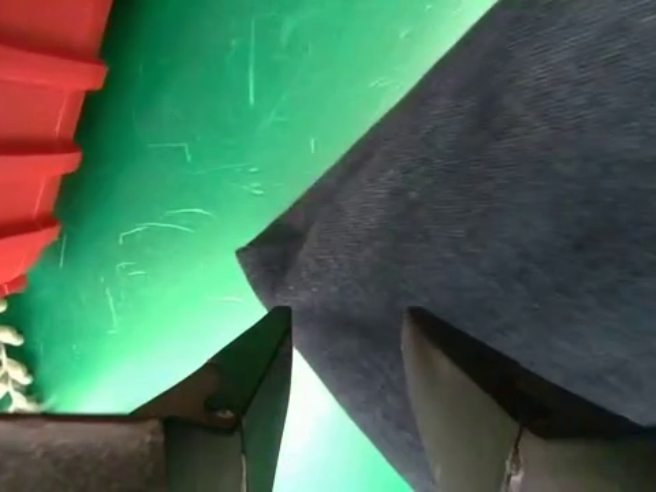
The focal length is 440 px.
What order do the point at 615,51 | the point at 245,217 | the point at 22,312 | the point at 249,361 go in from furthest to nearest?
the point at 22,312 → the point at 245,217 → the point at 615,51 → the point at 249,361

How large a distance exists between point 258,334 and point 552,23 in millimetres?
100

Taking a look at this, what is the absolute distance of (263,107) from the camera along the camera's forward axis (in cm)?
14.3

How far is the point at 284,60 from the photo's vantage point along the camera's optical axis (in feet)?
0.45

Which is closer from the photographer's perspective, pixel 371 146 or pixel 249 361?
pixel 249 361

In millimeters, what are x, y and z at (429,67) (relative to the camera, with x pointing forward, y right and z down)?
(124, 28, -49)

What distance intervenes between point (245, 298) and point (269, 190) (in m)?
0.04

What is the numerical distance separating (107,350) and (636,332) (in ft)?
0.63

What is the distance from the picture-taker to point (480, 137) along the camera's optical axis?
0.388ft

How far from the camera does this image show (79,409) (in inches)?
8.06

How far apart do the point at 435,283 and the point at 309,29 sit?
3.31 inches

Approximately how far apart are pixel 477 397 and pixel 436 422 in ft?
0.06

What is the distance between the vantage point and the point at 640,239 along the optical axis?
11.2cm

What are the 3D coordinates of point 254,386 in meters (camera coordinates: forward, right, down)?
(0.065, -0.011, 0.021)

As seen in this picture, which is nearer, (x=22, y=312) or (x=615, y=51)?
(x=615, y=51)

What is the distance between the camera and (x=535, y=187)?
117 mm

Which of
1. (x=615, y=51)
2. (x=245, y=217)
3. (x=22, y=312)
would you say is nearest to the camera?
(x=615, y=51)

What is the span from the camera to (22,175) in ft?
0.46

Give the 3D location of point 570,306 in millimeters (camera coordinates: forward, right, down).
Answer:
(120, 63, 16)

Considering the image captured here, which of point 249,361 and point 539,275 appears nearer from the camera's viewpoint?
point 249,361

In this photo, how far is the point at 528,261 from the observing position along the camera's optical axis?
4.74 inches

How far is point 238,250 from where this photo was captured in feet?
0.51

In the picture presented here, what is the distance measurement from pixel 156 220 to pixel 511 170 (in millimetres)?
124
